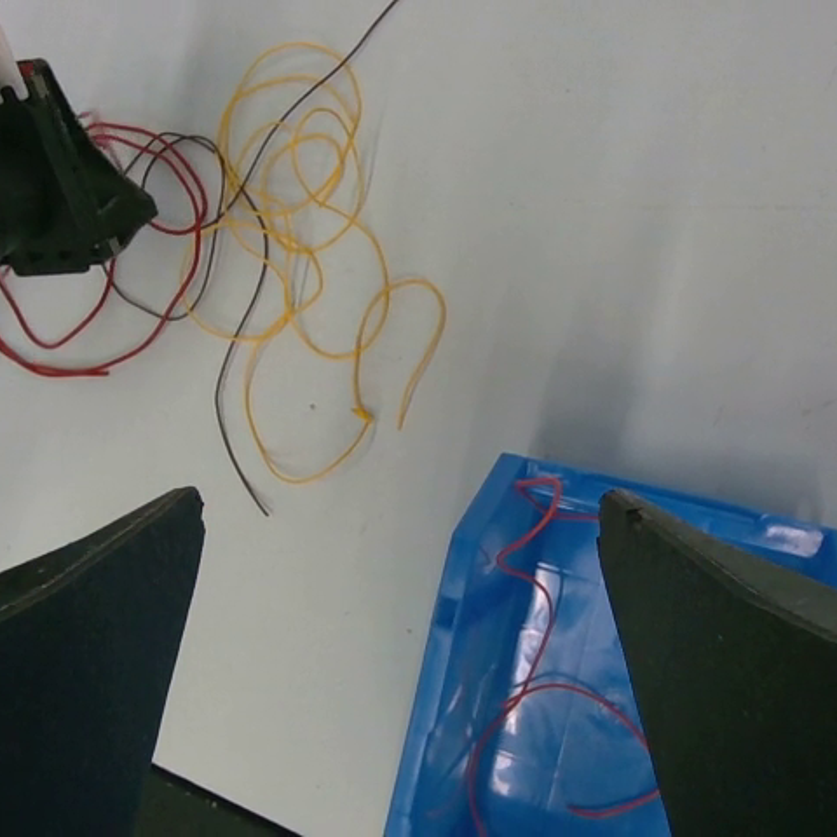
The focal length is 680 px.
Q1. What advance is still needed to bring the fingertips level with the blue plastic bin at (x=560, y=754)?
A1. 0.6 centimeters

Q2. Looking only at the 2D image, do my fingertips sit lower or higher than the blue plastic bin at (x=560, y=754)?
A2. higher

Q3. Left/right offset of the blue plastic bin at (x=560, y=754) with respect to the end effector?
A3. right: 8.2 centimeters

